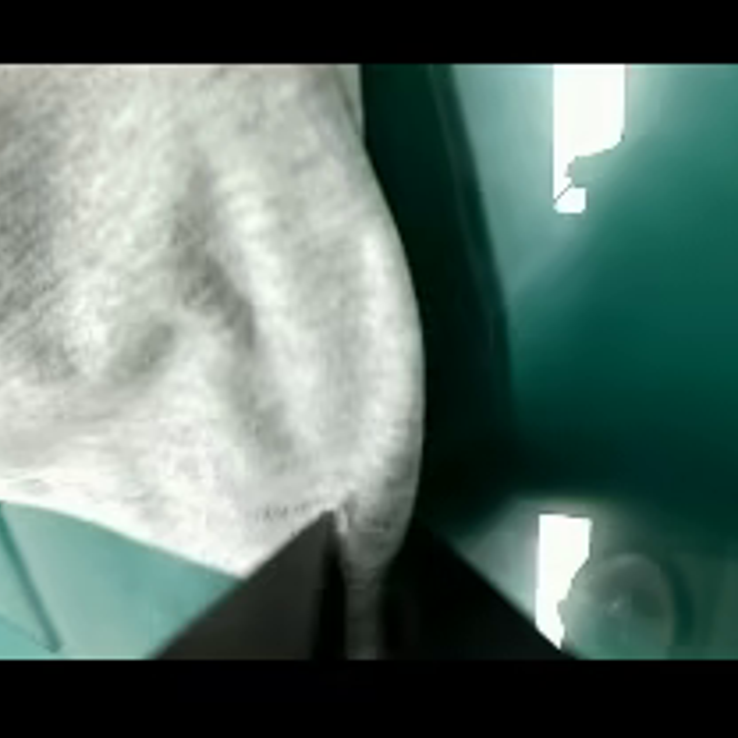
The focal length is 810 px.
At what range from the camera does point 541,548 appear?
14.6 cm

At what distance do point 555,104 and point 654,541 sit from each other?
71 mm

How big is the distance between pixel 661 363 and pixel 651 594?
46 mm

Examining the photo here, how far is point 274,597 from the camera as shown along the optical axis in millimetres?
120

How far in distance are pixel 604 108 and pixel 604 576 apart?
8.0 centimetres

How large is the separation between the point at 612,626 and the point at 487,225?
78 millimetres

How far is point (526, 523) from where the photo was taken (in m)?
0.14

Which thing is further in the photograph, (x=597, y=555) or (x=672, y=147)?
(x=597, y=555)

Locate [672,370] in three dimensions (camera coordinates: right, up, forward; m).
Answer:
(0.042, 0.000, 0.115)

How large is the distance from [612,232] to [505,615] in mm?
55

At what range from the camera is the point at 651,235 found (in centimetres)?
10.7

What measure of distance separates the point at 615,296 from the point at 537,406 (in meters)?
0.02

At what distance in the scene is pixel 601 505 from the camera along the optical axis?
0.440 ft

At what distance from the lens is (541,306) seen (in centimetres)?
12.0

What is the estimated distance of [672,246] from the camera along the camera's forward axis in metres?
0.11

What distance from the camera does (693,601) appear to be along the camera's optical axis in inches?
5.32

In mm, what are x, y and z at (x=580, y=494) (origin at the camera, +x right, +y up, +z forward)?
(35, -21, 135)

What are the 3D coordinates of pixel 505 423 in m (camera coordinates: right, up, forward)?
(0.022, -0.009, 0.135)

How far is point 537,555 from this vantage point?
0.15 metres
